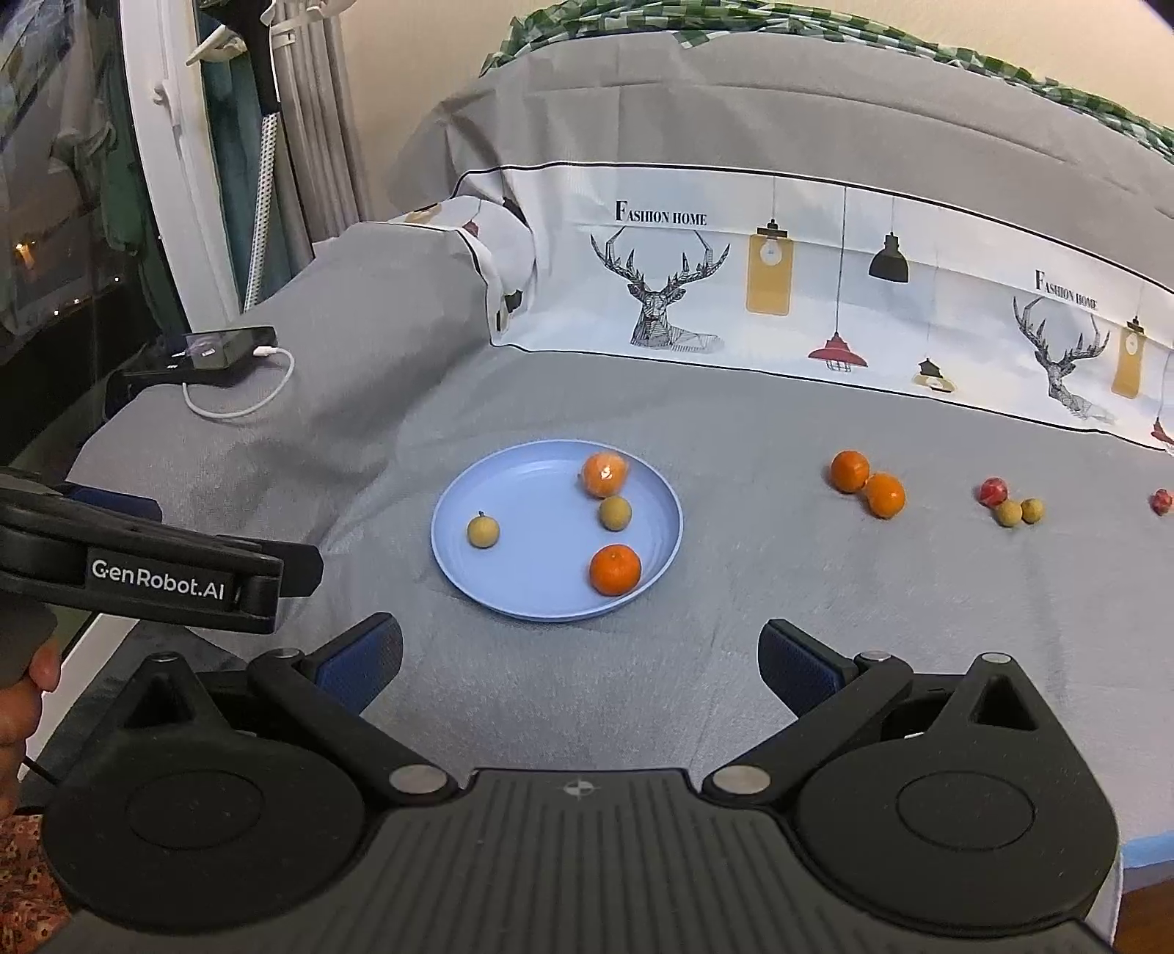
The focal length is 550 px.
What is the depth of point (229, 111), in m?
0.658
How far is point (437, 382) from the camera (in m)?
0.595
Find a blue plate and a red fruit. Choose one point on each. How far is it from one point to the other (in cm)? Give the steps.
Blue plate: at (532, 577), depth ≈ 41.3 cm
Red fruit: at (992, 492), depth ≈ 43.1 cm
Difference across the image ≈ 44.7 cm
Depth difference = 43.1 - 41.3 = 1.8 cm
Total distance = √(difference across the image² + depth difference²) = √(44.7² + 1.8²) = 44.7 cm
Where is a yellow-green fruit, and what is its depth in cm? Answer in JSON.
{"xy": [613, 511], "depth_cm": 44.0}
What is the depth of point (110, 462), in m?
0.296
